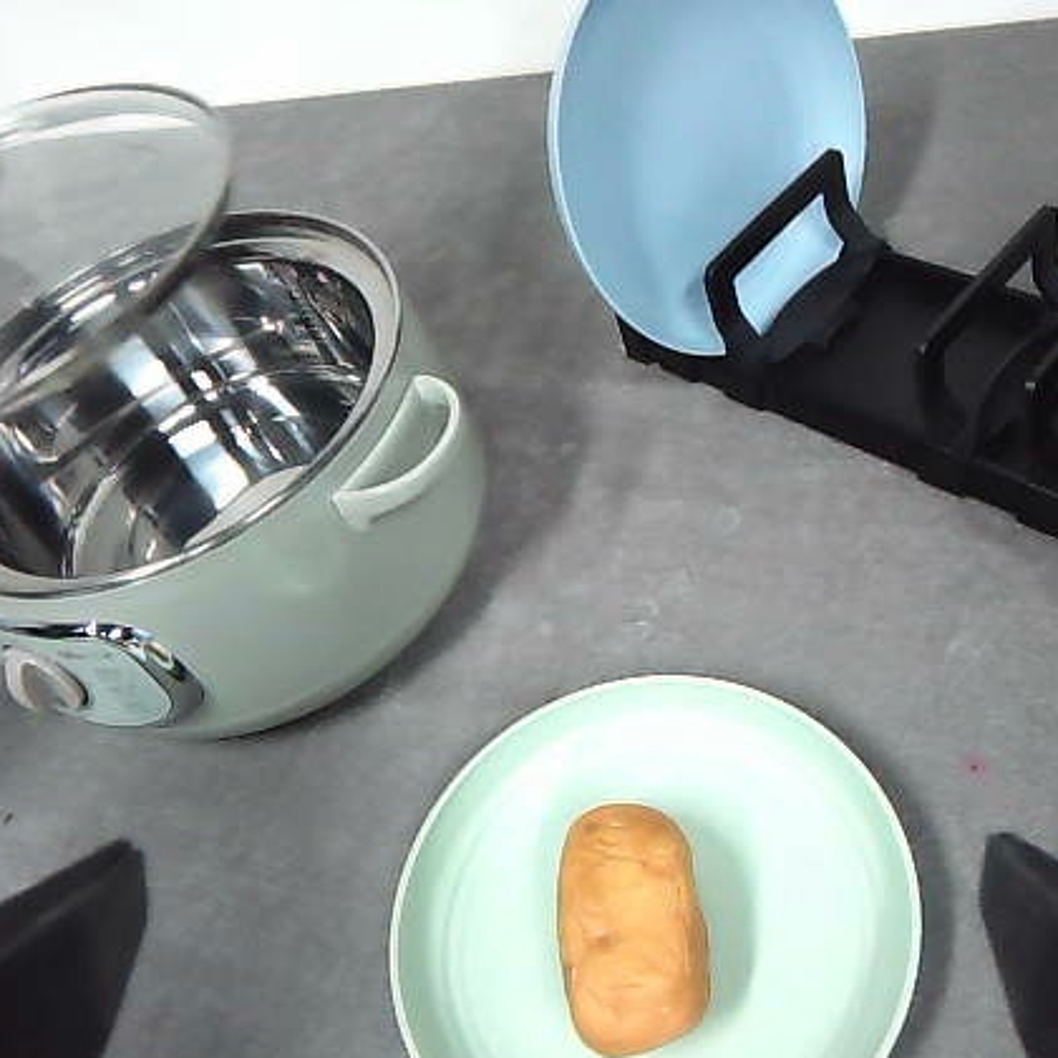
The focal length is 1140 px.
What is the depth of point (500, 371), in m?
0.666
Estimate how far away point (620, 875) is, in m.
0.403
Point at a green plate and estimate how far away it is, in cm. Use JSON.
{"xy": [807, 867], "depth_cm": 43.8}
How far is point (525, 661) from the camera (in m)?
0.539
